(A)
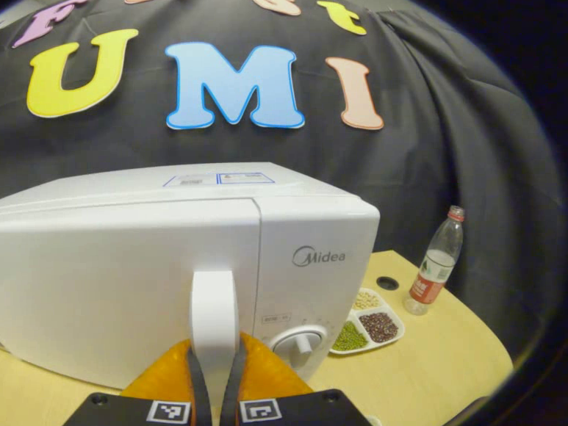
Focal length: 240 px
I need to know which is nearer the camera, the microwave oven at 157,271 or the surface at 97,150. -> The microwave oven at 157,271.
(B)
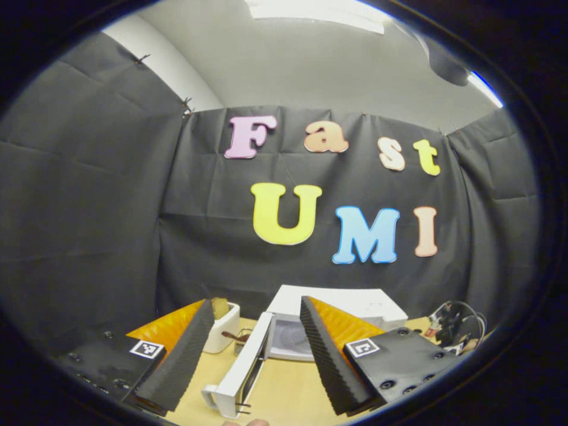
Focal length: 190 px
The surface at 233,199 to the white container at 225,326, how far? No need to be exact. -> Roughly 0.68 m.
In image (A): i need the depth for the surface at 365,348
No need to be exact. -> Roughly 0.30 m.
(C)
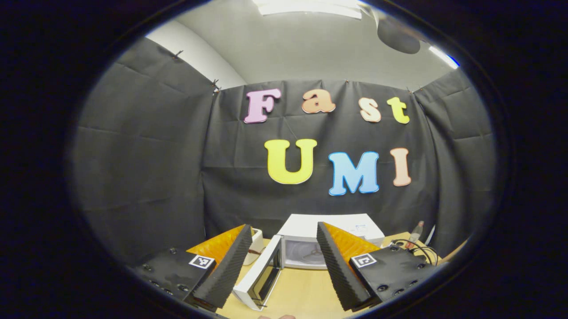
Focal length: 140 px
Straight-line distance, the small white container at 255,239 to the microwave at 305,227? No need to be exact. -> Roughly 0.28 m.
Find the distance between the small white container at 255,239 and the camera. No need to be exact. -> Roughly 0.63 m.
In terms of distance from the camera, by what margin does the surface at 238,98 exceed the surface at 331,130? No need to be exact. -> Roughly 0.16 m.
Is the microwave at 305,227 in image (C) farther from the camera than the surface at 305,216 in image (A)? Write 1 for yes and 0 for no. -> 1
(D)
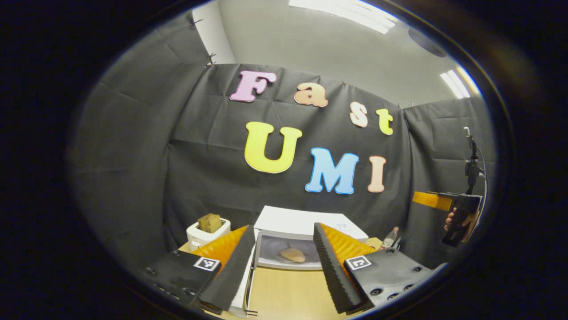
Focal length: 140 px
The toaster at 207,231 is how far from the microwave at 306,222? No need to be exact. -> Roughly 0.41 m.
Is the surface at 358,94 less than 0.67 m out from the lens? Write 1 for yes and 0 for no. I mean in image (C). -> 0
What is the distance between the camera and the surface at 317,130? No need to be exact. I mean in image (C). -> Roughly 0.98 m.
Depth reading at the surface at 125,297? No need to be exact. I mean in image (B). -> Roughly 0.56 m.
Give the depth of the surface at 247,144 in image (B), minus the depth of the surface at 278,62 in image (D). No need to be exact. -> -0.77 m.
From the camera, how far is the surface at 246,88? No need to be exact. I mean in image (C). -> Roughly 1.17 m.
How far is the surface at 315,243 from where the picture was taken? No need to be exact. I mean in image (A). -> Roughly 0.13 m.
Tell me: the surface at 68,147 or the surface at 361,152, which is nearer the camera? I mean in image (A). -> The surface at 68,147.
